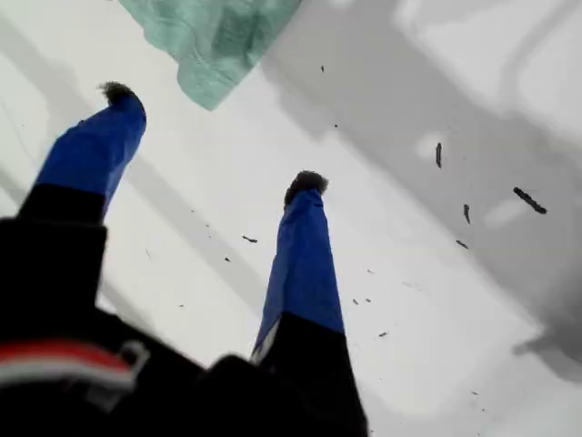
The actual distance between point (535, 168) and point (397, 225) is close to 6.5cm.
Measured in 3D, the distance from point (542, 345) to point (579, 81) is 12.6cm.
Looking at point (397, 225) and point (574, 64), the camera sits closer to point (574, 64).
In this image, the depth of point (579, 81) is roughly 15.7cm.
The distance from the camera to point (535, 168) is 17.8cm.
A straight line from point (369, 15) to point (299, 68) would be 3.8cm long.
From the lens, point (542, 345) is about 21.7cm away.
